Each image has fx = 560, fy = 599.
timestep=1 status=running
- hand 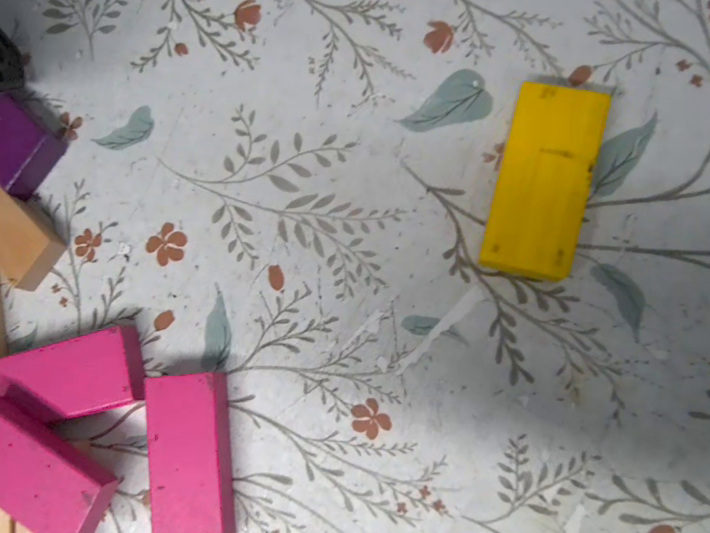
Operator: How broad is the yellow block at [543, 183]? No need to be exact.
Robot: Around 30 mm, I'd say.
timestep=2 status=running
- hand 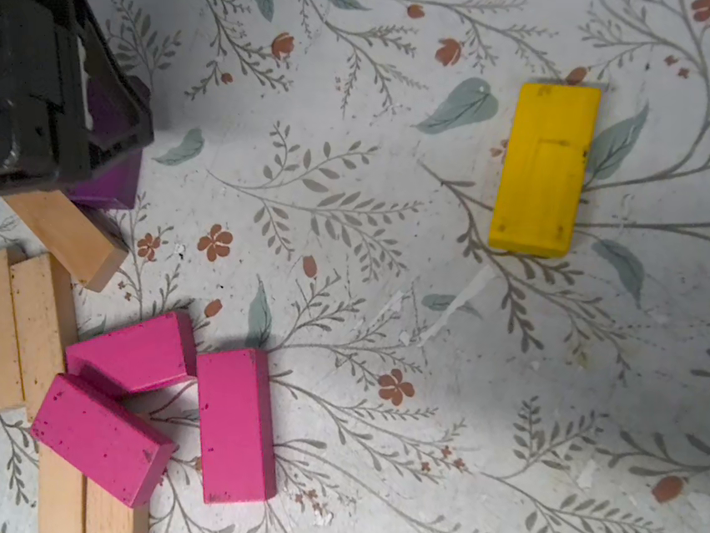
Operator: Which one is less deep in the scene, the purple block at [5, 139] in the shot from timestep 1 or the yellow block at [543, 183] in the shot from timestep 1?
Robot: The yellow block is closer.
